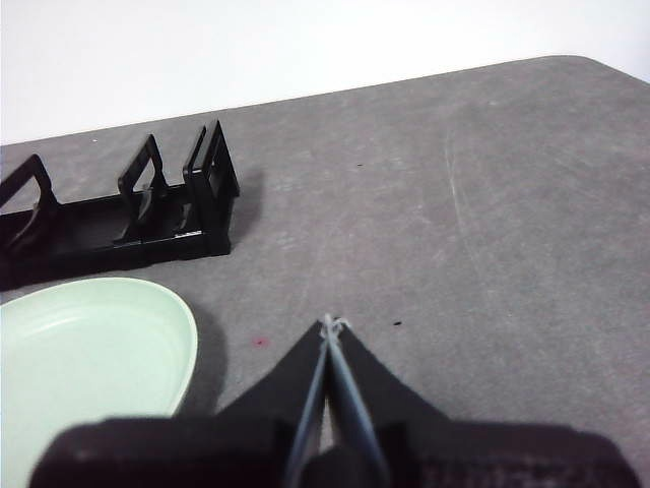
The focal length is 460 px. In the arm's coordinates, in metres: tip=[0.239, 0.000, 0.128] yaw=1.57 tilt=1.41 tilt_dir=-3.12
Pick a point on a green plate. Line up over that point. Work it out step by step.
Green plate: at (86, 355)
Spot straight below the gripper: below the image
Gap right in the image ≈ -0.179 m
Gap up in the image ≈ 0.134 m
Image right, in the arm's axes = (cos(yaw), sin(yaw)) = (cos(1.57), sin(1.57)) = (0.001, 1.000)
Image up, in the arm's axes = (-sin(yaw), cos(yaw)) = (-1.000, 0.001)
Move = gap right · image right + gap up · image up = -0.179 · (0.001, 1.000) + 0.134 · (-1.000, 0.001) = (-0.134, -0.179) m
New position = tip + move = (0.239, 0.000) + (-0.134, -0.179) = (0.105, -0.179) m
Distance to move = √((-0.134)² + (-0.179)²) = 0.224 m
Already lined up (within 0.02 m)? 0.224 ≥ 0.02, so no
